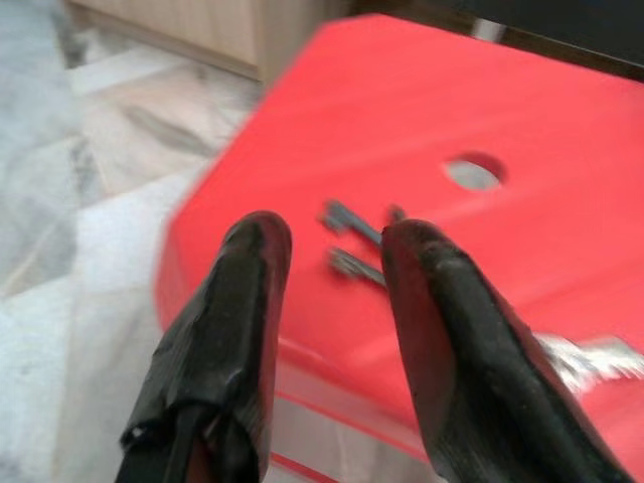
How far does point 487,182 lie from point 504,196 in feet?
0.04

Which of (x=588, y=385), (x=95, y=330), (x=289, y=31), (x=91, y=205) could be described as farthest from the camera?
(x=289, y=31)

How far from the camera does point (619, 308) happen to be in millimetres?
173

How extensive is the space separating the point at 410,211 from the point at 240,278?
146 millimetres

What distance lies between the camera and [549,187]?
0.21 m

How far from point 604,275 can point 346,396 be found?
0.424ft

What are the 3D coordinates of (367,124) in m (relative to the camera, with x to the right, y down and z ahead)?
(0.029, -0.064, 0.236)

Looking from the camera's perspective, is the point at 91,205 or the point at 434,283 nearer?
the point at 434,283

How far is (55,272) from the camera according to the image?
0.69 meters

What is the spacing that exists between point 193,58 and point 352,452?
3.039ft

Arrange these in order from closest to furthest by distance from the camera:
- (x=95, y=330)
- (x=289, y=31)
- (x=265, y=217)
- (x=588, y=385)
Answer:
(x=265, y=217), (x=588, y=385), (x=95, y=330), (x=289, y=31)

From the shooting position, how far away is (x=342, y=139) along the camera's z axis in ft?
0.75

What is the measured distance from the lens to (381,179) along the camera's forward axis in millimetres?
211

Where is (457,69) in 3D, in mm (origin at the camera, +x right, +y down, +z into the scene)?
(93, -110, 269)

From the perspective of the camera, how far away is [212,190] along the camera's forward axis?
0.20m

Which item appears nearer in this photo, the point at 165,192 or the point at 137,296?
the point at 137,296

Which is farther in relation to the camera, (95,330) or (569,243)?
(95,330)

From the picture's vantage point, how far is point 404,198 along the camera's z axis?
204 mm

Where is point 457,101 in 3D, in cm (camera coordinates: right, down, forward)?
(8.6, -8.3, 25.1)

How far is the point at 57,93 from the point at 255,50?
0.48 metres

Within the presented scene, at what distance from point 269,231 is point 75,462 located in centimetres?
61.7

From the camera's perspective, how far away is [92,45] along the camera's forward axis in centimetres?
104.5

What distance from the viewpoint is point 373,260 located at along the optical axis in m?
0.18
